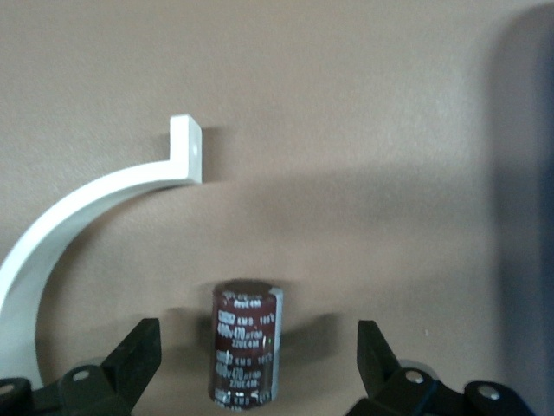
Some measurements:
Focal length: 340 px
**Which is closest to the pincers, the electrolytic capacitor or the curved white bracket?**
The electrolytic capacitor.

